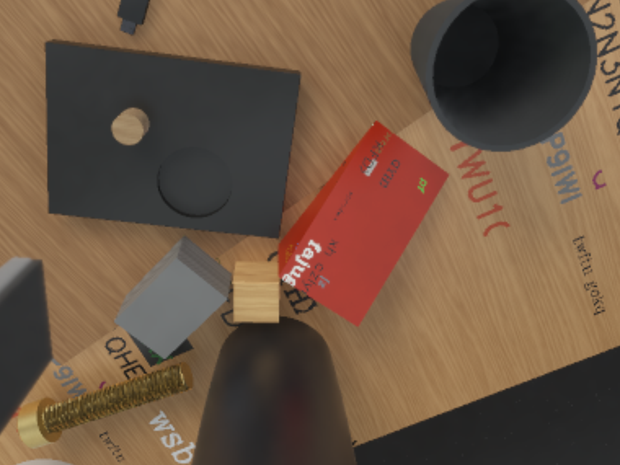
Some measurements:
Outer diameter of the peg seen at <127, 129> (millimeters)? 17 mm
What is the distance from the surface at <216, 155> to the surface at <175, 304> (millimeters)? 94 mm
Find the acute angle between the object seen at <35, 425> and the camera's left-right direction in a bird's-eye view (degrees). 19°
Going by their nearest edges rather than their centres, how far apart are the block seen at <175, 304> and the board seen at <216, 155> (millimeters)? 11 mm
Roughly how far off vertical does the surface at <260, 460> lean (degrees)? 1°
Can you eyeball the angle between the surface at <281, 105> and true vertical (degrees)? 90°
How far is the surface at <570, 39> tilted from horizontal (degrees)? 82°
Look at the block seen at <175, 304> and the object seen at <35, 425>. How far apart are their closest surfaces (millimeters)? 19 mm
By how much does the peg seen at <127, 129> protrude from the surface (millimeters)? 17 mm
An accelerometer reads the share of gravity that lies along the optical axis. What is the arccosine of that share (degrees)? 24°
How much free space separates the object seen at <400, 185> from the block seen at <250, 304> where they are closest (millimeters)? 10 mm
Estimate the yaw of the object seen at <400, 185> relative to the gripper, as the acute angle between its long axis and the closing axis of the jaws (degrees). 56°
